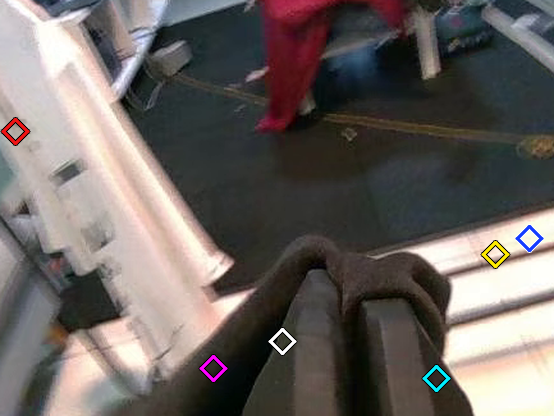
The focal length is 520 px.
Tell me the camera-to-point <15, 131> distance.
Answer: Roughly 58.3 cm.
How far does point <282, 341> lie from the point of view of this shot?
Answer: Close to 7.8 cm.
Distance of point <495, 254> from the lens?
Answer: Depth: 105.7 cm.
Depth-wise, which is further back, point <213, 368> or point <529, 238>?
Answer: The more distant is point <529, 238>.
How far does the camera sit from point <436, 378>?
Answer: I'd estimate 6.7 cm.
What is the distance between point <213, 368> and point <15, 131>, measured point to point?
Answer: ~55.9 cm
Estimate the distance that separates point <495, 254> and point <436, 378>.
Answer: Around 108.2 cm, point to point.
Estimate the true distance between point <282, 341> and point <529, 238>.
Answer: It's about 111.9 cm.
